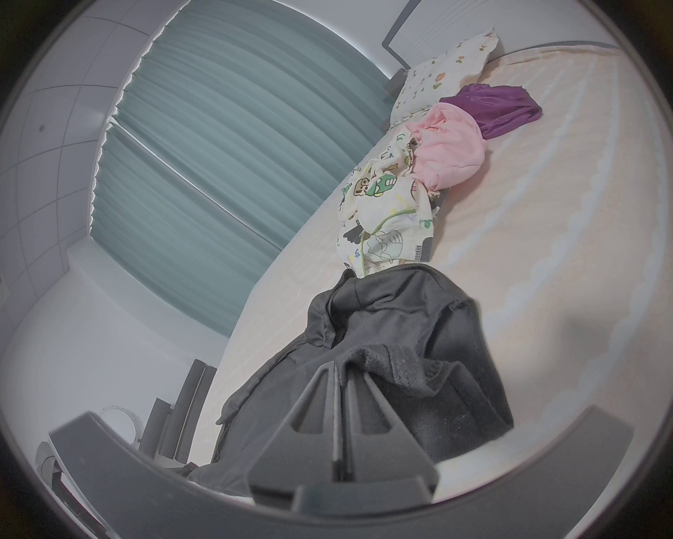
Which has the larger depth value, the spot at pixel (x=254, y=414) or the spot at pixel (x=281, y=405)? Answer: the spot at pixel (x=254, y=414)
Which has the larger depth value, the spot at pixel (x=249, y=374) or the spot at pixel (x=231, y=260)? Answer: the spot at pixel (x=231, y=260)
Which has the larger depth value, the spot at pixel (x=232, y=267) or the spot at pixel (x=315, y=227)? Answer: the spot at pixel (x=232, y=267)
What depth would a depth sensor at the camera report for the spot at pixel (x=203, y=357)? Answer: approximately 1820mm
